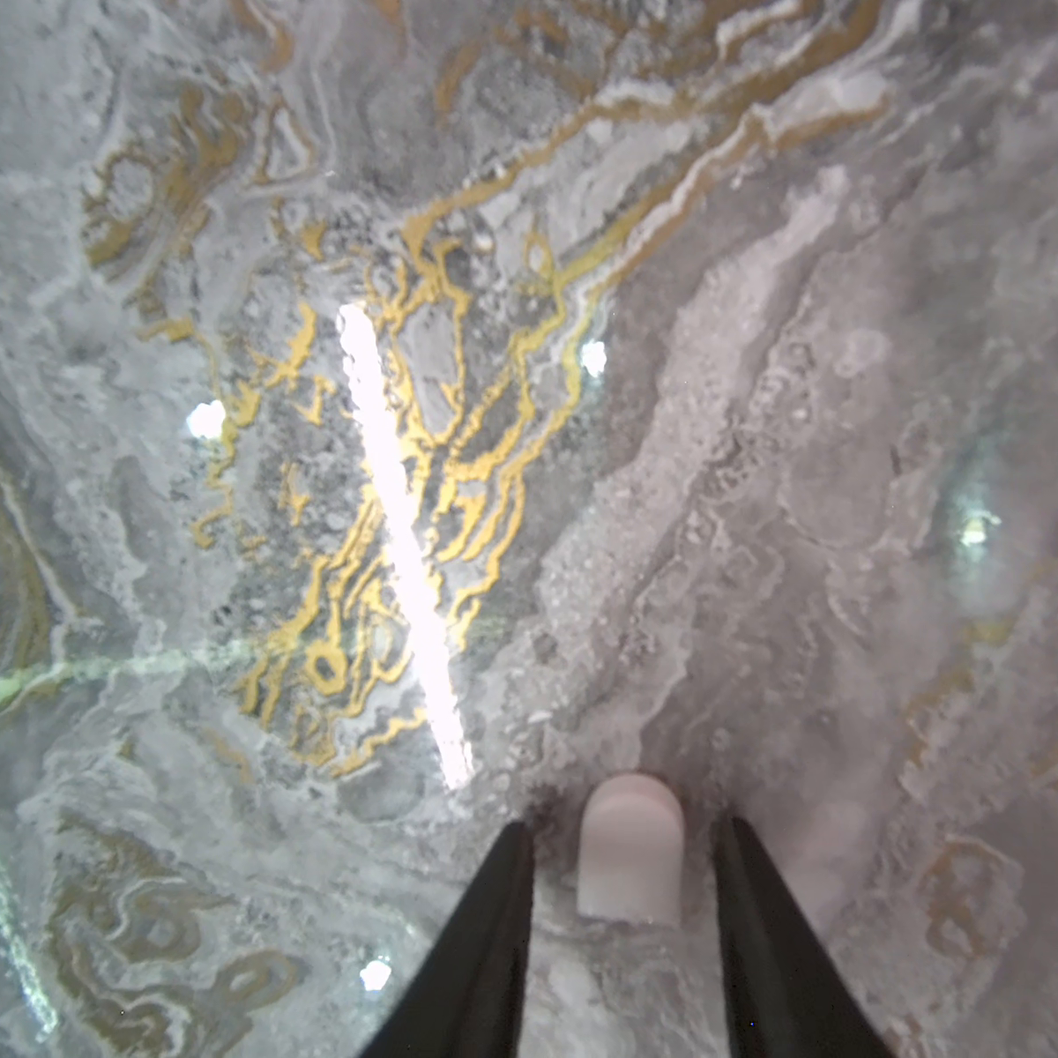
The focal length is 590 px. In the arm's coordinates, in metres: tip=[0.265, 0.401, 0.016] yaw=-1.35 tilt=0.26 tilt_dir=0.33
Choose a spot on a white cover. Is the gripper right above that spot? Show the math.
White cover: pixel (629, 853)
Spot straight below the gripper: (622, 858)
Offset right in the image: about 0.002 m
Offset up in the image: about 0.005 m
Image right, in the arm's axes = (cos(yaw), sin(yaw)) = (cos(-1.35), sin(-1.35)) = (0.219, -0.976)
Image up, in the arm's axes = (-sin(yaw), cos(yaw)) = (0.976, 0.219)
Move = offset right * image right + offset up * image up = 0.002 * (0.219, -0.976) + 0.005 * (0.976, 0.219) = (0.005, -0.001) m
New position = tip + move = (0.265, 0.401) + (0.005, -0.001) = (0.270, 0.400) m
Distance to move = sqrt(0.005^2 + (-0.001)^2) = 0.005 m
Lined up (within 0.02 m)? 0.005 < 0.02, so yes
